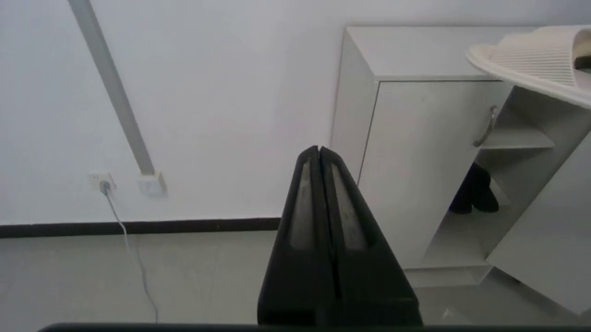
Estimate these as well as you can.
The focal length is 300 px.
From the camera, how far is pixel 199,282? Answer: 116.7 centimetres.
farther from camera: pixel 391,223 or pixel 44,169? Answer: Pixel 44,169.
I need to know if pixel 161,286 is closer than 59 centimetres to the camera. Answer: No.
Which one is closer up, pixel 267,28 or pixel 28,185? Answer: Pixel 267,28.
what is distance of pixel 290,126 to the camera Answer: 100.2 centimetres.
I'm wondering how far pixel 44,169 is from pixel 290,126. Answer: 88.6 centimetres.
